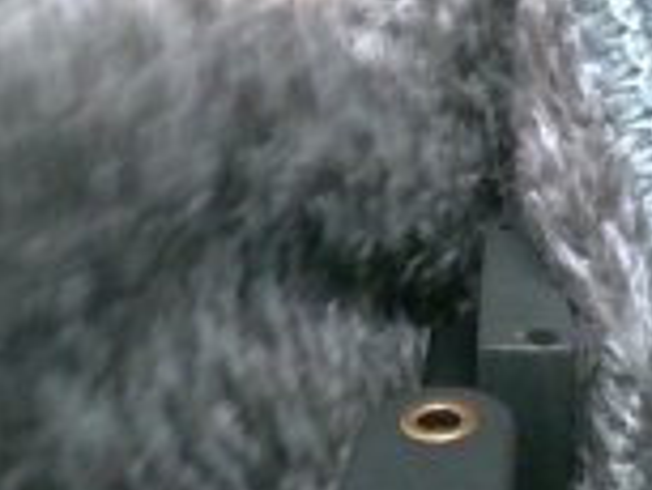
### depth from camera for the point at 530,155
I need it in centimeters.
Approx. 10.1 cm.

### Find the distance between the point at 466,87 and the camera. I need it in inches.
Approx. 4.3 in.

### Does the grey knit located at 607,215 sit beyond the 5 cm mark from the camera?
Yes.

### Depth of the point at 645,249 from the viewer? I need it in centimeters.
Approx. 9.0 cm.

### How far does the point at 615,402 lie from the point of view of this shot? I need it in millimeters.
Approx. 84 mm.

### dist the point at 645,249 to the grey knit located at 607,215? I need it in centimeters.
Approx. 0.5 cm.

